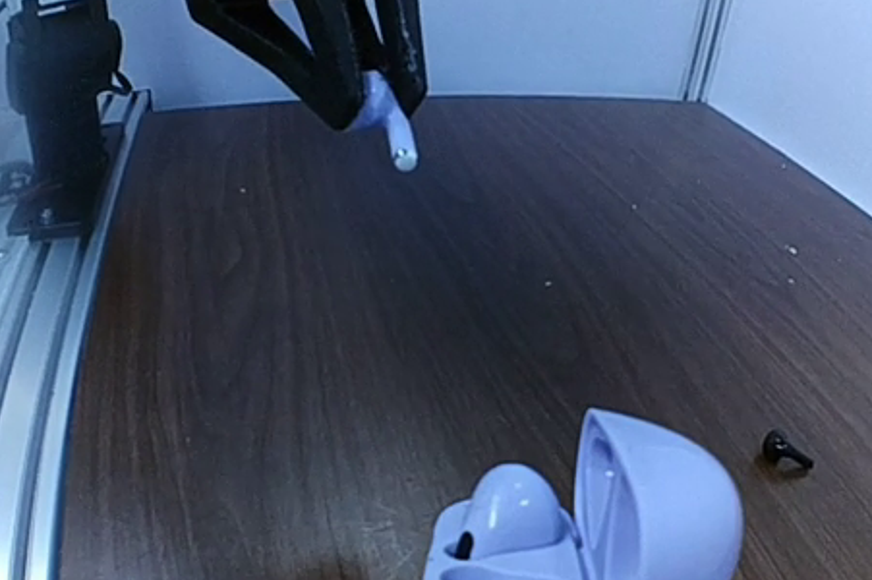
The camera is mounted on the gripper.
### The camera is staying still. Which way should the lavender charging case seen at (644, 559) move so it's centred from side to side in the photo?
left

### With the gripper fingers opening to 2.7 cm, is the white earbud seen at (515, 513) too wide to fit between them? (Y/N)
N

